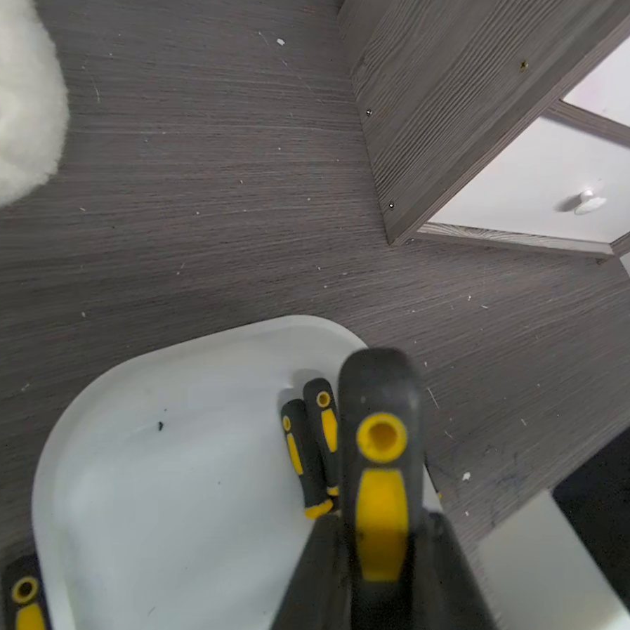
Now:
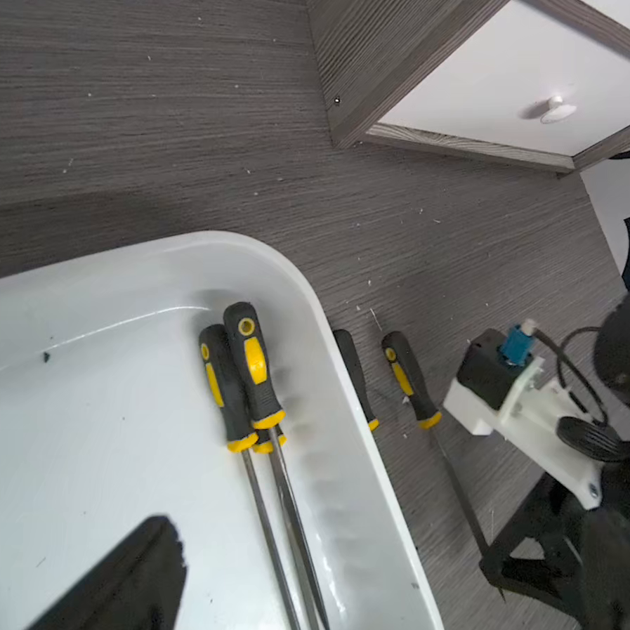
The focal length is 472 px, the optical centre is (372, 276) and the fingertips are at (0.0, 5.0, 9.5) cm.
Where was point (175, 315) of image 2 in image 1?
[262, 391]
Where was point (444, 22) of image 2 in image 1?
[482, 138]
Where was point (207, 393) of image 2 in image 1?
[289, 462]
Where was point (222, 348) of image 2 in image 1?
[301, 419]
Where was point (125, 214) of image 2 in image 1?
[223, 306]
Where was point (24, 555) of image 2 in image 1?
[137, 604]
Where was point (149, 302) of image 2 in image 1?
[242, 378]
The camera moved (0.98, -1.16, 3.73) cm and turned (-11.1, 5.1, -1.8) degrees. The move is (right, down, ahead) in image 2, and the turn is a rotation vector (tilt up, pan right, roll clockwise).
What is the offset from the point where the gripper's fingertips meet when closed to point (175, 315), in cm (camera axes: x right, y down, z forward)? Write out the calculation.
Same point in image 1: (262, 391)
Lens distortion: small
Corrected for the turn = (262, 391) rotated by (11.1, -5.1, 1.8) degrees = (218, 295)
Parallax in x = 218 − 175 = 43 px
Pixels from centre = 218 − 372 = -154 px
Depth = (focal length × move right − pixels from centre × move ahead) / parallax = (472 × 0.98 − (-154) × 3.73) / 43 = (462.56 − (-574.42)) / 43 = 1036.98 / 43 = 24.1 cm
Right of the camera = (x − centre x) × depth / focal length = (175 − 372) × 24.1 / 472 = -10.1 cm
Down from the camera = (y − centre y) × depth / focal length = (315 − 276) × 24.1 / 472 = 2.0 cm
From the fingertips = (right, down, depth) − fingertips = (-10.1, 2.0, 24.1) − (0.0, 5.0, 9.5) = (-10.1, -3.0, 14.6) cm
Between the fingers? no
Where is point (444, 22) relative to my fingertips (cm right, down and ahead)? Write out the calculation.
Same point in image 1: (482, 138)
Lens distortion: small, but non-square pixels can throw off triangulation
Depth by eye ≈ 26.2 cm
Right of the camera ≈ 4.0 cm
Down from the camera ≈ -13.2 cm
From the fingertips = (right, down, depth) − fingertips = (4.0, -13.2, 26.2) − (0.0, 5.0, 9.5) = (4.0, -18.2, 16.7) cm
Between the fingers? no
